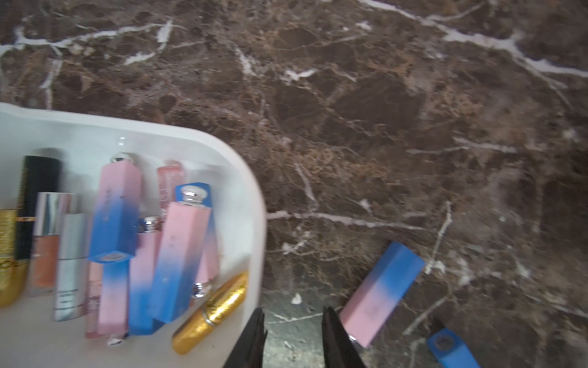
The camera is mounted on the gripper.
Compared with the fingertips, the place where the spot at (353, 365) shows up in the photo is lower.
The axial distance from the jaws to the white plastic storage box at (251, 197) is 30 millimetres.
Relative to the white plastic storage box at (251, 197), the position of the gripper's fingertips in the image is lower.
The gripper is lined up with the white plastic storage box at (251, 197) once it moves 22 millimetres to the left and 35 millimetres up.
